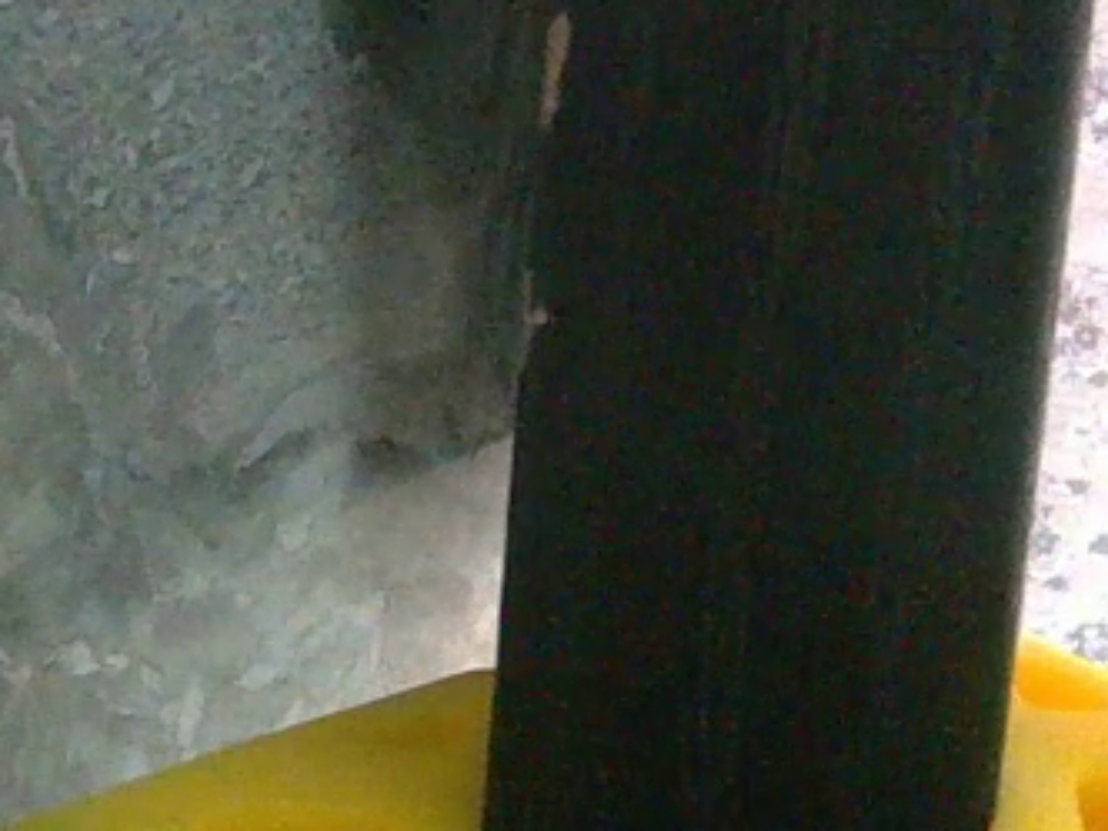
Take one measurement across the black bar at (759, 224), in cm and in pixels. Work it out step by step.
Real span ≈ 2.3 cm
Edges: (545, 199), (1059, 259)
Apparent span = √((1059 - 545)² + (259 - 199)²) = 517 px
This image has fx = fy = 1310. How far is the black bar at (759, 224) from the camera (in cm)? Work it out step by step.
Depth = focal length · real span / apparent span = 1310 · 2.3 / 517 = 5.8 cm
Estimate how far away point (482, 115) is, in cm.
24.1
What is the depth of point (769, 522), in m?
0.060
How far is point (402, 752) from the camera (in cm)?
7.4
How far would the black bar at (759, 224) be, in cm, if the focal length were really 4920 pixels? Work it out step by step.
Depth = focal length · real span / apparent span = 4920 · 2.3 / 517 = 21.9 cm
